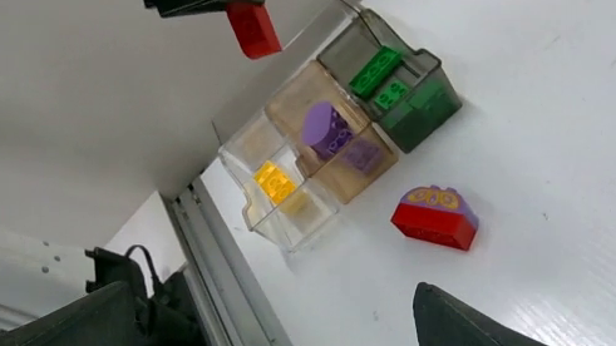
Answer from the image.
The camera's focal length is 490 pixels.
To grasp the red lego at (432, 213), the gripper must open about 44 mm.
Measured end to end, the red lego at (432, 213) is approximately 69 mm.
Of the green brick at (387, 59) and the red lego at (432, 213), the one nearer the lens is the red lego.
